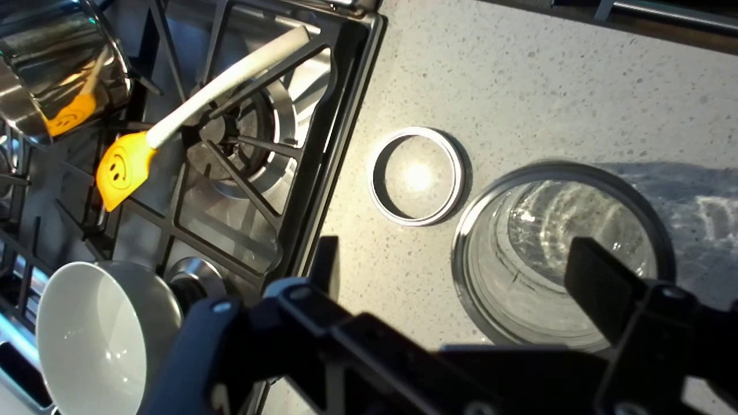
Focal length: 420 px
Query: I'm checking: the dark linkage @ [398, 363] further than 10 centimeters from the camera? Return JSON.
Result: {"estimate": false}
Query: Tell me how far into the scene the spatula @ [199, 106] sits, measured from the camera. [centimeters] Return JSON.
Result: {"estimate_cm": 42.3}
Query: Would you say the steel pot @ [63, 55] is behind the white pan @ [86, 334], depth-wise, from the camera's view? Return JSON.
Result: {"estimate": false}
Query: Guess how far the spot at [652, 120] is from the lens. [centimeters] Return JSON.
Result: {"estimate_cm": 30.3}
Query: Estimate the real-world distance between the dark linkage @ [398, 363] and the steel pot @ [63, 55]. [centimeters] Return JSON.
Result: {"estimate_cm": 49.4}
